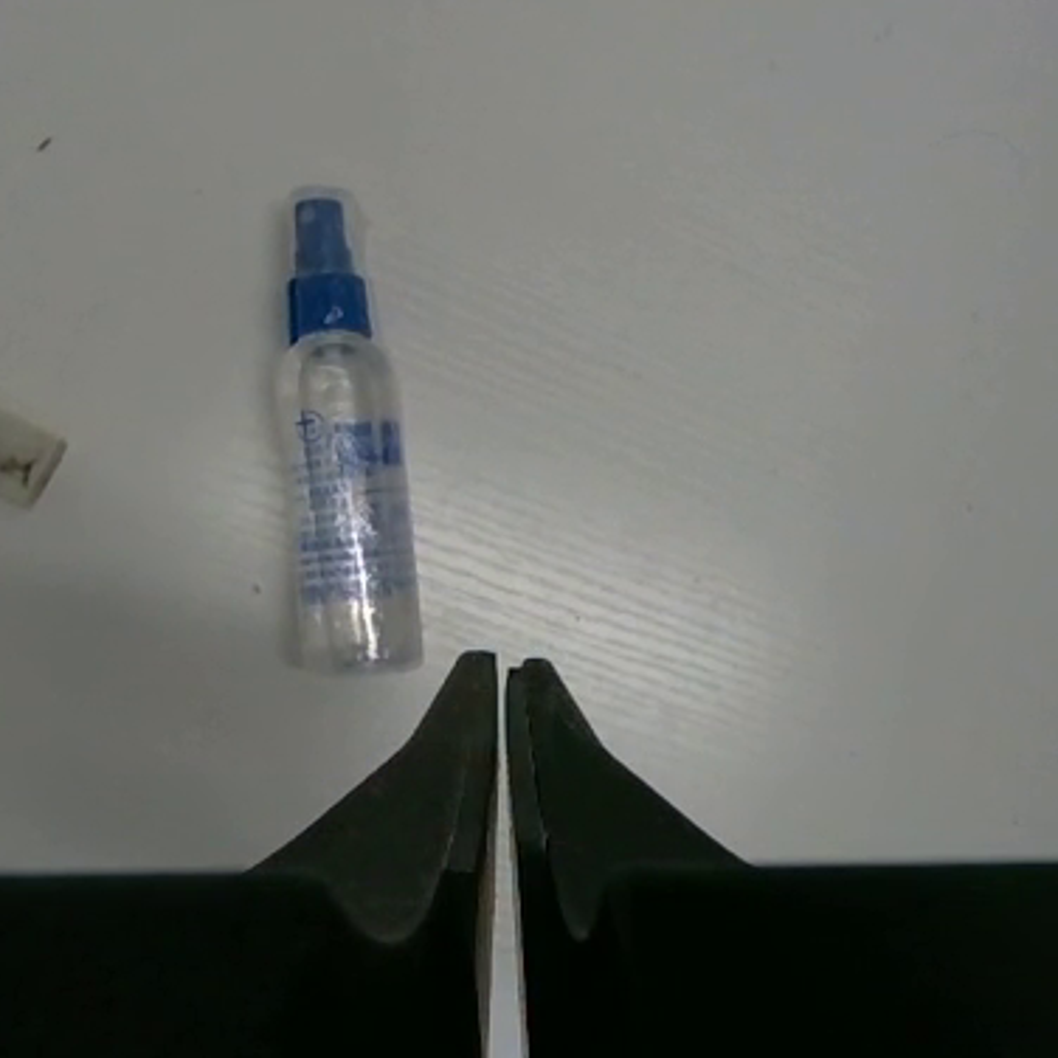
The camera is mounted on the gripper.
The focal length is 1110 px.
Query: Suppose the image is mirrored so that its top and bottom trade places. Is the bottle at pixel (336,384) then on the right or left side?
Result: left
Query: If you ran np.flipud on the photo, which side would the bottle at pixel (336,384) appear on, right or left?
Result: left
